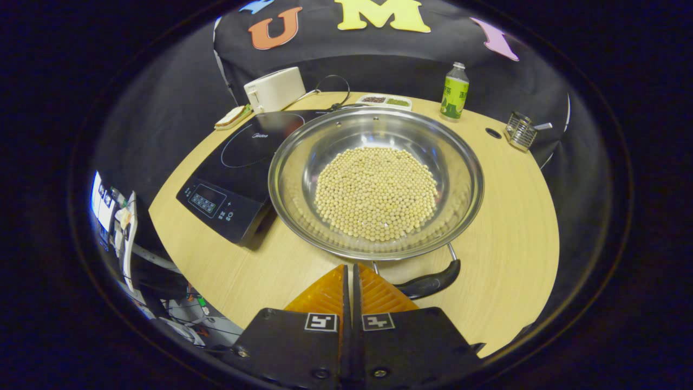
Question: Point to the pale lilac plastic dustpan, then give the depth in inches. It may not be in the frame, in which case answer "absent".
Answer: absent

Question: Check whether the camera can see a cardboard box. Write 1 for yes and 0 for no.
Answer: 0

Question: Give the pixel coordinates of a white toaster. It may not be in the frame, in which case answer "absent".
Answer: (274,89)

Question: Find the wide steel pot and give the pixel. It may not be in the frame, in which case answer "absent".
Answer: (460,162)

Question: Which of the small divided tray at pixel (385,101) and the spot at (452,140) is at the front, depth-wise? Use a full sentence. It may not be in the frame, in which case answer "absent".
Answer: Comparing the small divided tray at pixel (385,101) and the spot at (452,140), the smaller distance from the camera belongs to the spot at (452,140).

